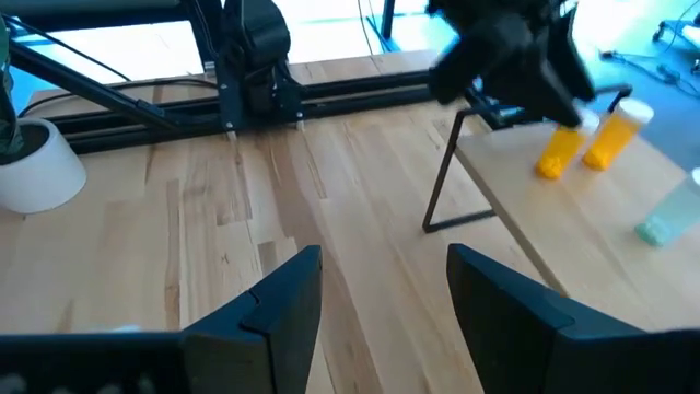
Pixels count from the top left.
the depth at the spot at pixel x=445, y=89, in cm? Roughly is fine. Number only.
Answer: 26
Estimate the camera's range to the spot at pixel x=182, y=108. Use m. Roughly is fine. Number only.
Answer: 0.56
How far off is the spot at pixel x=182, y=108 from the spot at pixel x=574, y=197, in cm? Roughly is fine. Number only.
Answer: 55
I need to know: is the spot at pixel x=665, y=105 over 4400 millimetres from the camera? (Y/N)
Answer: N
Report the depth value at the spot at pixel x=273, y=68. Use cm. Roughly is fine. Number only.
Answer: 51
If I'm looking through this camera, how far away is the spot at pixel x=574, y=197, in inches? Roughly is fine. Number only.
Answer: 12
